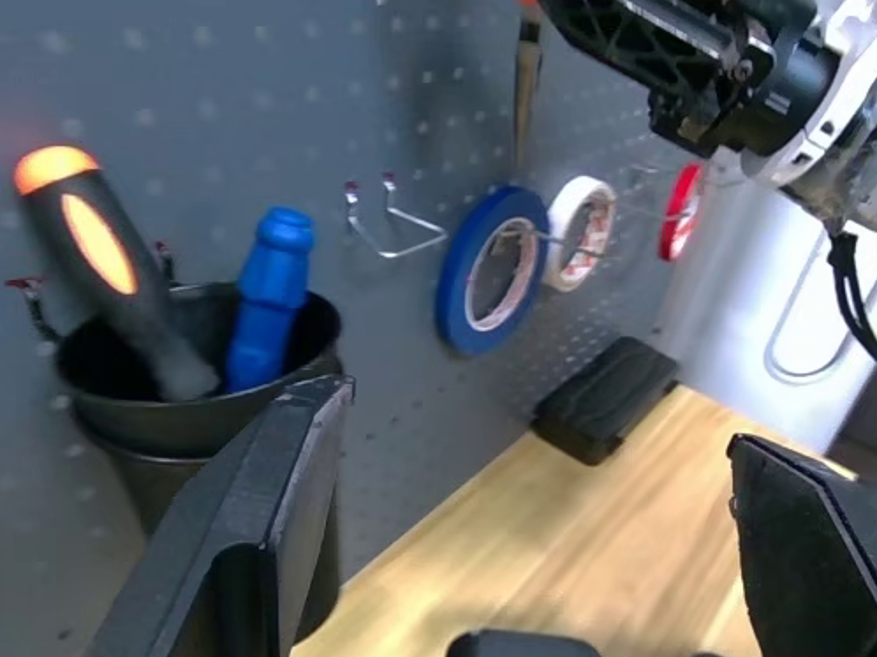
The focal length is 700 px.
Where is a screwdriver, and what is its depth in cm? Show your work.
Location: (81, 224)
Endpoints: (83, 294), (149, 255)
Span in pixels = √((149 - 83)² + (294 - 255)²) = 77 px
Real span ≈ 2.3 cm
Depth = focal length × real span / span in pixels = 700 × 2.3 / 77 = 20.9 cm
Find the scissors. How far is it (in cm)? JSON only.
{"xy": [529, 57], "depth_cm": 36.0}
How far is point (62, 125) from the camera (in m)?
0.217
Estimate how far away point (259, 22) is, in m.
0.255
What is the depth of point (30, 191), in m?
0.203
